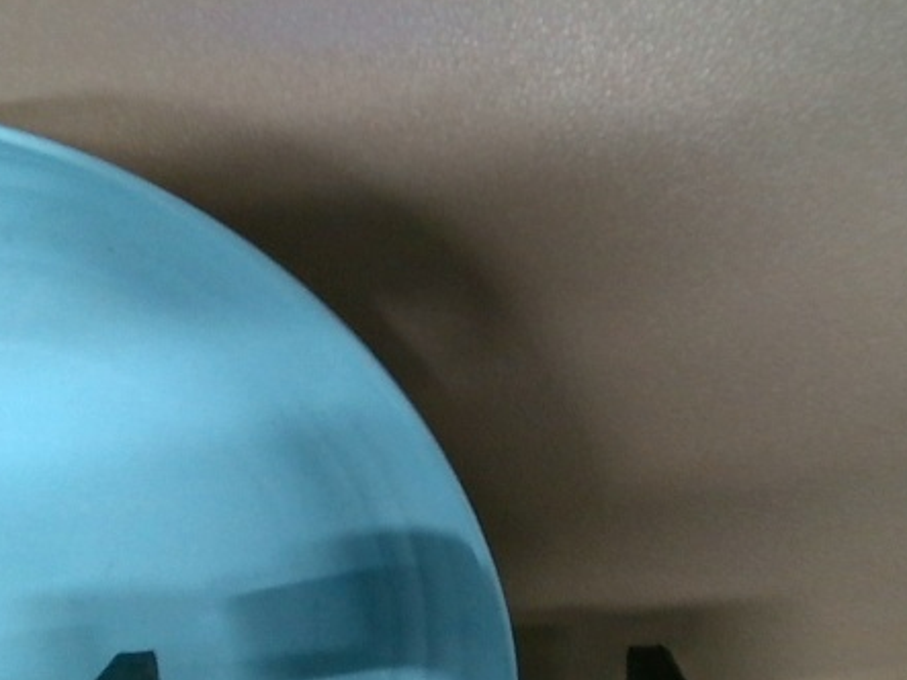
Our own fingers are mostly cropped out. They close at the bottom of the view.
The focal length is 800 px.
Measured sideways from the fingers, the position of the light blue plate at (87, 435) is 6 cm to the left.
